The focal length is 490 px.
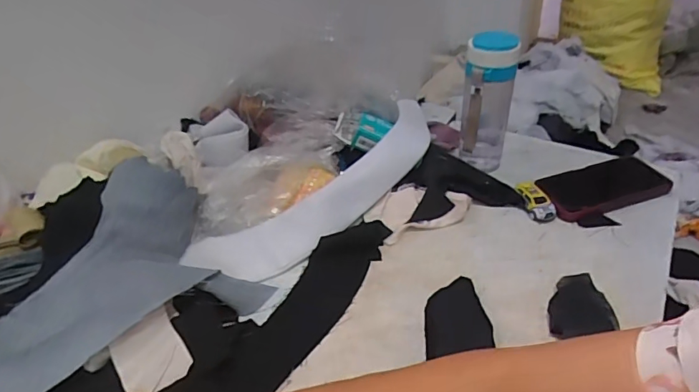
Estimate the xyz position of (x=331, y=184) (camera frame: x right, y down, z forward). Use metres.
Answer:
(-0.022, -0.015, 0.620)

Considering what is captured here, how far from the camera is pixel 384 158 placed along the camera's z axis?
663mm

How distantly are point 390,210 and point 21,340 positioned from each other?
1.322 feet

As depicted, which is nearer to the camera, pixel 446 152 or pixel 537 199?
pixel 537 199

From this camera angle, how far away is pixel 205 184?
605mm

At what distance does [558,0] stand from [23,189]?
94.67 inches

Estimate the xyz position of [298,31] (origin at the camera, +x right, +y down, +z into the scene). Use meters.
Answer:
(-0.078, -0.251, 0.744)

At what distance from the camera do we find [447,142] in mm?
758

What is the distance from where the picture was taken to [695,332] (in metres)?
0.235

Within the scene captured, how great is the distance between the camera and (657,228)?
0.586 m

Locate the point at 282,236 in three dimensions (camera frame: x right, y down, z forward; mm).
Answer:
(-77, 47, 561)

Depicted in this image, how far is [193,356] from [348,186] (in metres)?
0.287

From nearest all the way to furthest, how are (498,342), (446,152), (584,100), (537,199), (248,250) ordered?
1. (498,342)
2. (248,250)
3. (537,199)
4. (446,152)
5. (584,100)

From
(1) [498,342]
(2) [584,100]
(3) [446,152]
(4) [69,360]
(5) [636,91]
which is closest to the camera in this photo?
(4) [69,360]

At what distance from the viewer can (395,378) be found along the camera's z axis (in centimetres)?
32.6

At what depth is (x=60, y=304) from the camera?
1.375 ft

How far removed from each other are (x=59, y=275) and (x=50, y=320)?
0.136 ft

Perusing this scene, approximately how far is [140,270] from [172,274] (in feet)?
0.100

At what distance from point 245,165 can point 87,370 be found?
28.2 cm

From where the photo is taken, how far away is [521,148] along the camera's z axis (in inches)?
28.84

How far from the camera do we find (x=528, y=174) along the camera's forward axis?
0.667m

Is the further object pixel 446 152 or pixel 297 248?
pixel 446 152

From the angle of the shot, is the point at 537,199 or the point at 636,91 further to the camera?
the point at 636,91
